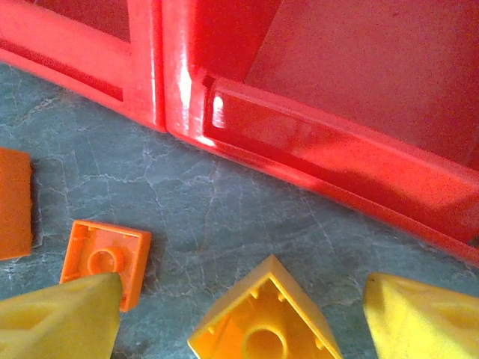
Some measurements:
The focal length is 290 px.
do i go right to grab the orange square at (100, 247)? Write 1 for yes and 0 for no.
0
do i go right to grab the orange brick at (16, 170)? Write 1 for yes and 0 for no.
0
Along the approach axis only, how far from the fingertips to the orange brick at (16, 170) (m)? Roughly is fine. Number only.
0.05
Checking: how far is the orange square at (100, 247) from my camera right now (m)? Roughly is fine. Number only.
0.13
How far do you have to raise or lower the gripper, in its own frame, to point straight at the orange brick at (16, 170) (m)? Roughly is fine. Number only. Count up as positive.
0.02
